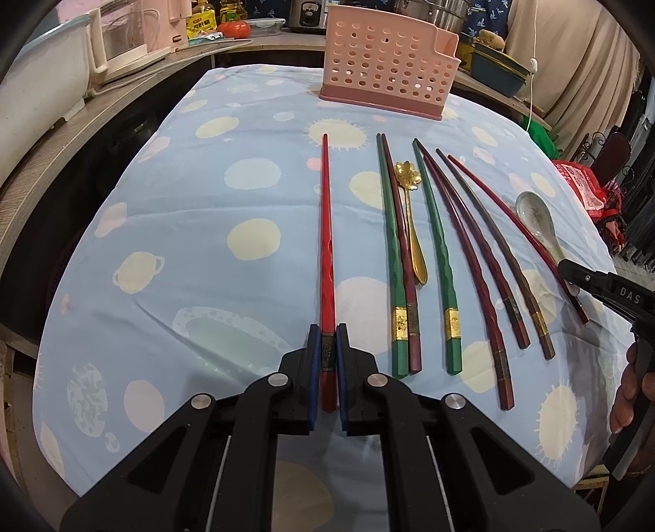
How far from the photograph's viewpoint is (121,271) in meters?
0.134

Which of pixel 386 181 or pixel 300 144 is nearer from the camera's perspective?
pixel 386 181

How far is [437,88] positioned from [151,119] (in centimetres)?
57.3

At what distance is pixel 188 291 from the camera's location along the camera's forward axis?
13.4 cm

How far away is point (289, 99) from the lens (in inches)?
11.31

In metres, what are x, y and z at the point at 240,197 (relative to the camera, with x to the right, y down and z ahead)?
(-0.066, -0.051, 0.178)

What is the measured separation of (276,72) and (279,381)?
0.498 m

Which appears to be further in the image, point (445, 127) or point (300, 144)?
point (445, 127)

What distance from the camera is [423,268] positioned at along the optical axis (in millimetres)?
157

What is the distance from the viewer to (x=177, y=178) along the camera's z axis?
0.187 meters

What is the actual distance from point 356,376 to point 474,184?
23.4 cm

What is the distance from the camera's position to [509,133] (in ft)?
1.158

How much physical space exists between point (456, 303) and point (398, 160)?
151 millimetres

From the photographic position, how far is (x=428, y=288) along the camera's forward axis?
15.1cm

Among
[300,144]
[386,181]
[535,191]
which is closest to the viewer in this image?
[386,181]

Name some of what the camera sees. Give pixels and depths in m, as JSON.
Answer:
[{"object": "blue planet-print tablecloth", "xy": [184, 205], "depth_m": 0.170}, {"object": "bright red chopstick", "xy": [326, 229], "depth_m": 0.165}, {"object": "gold flower spoon", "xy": [412, 229], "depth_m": 0.175}, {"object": "white ceramic spoon", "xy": [536, 221], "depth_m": 0.197}]

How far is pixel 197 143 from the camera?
0.716 feet

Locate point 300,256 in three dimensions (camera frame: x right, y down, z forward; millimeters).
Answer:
(-17, -6, 154)
